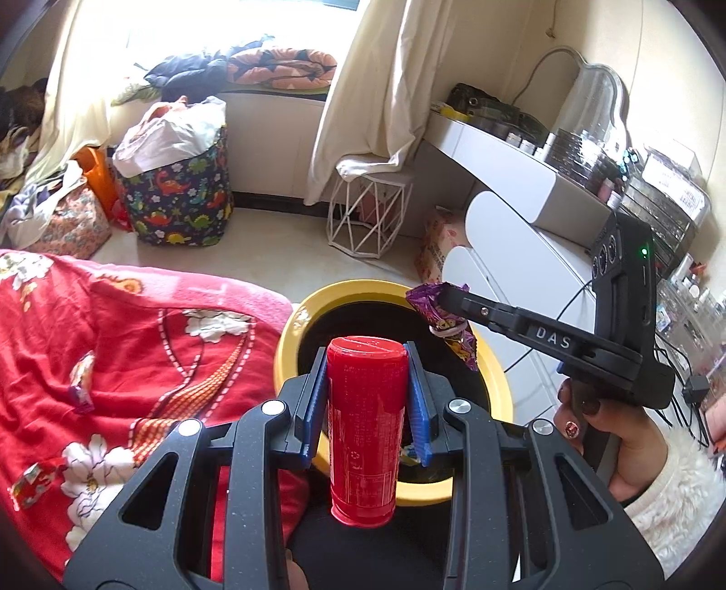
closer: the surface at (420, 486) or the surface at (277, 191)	the surface at (420, 486)
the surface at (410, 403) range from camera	3.7 inches
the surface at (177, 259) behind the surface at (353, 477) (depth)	36.6 inches
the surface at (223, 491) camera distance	6.0 inches
